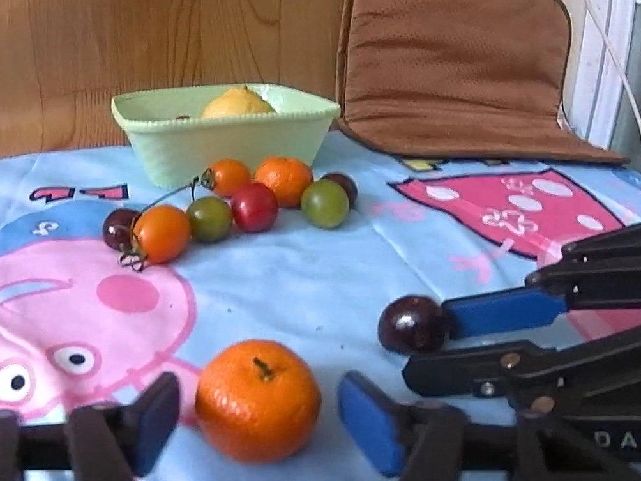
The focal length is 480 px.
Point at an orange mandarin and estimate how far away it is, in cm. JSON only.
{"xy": [258, 397], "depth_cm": 13.5}
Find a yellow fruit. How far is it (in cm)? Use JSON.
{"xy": [237, 103], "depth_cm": 35.6}
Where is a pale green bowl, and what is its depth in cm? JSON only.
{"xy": [230, 143], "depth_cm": 33.1}
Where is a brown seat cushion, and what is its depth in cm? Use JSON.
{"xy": [452, 50], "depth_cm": 51.3}
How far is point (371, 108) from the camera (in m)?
0.52
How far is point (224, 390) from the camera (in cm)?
13.8
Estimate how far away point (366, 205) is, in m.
0.32
